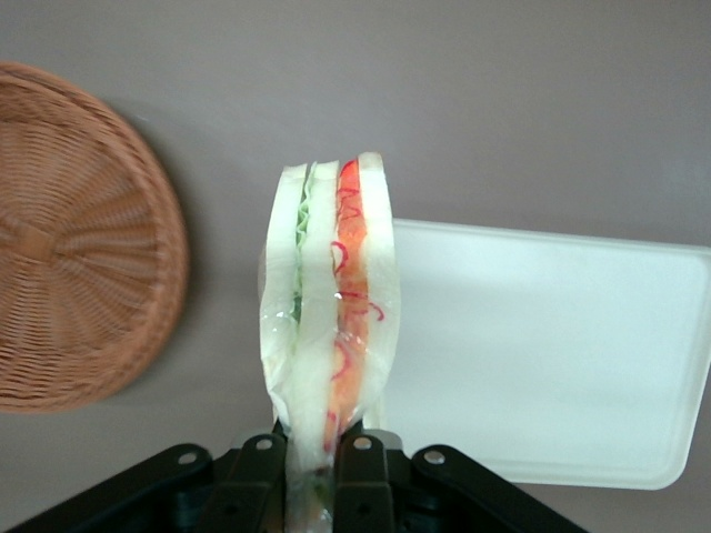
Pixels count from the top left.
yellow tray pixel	Can't see any yellow tray.
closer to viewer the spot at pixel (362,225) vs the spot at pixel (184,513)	The spot at pixel (184,513).
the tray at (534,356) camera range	17.5 inches.
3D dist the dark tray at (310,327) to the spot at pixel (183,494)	Not found.
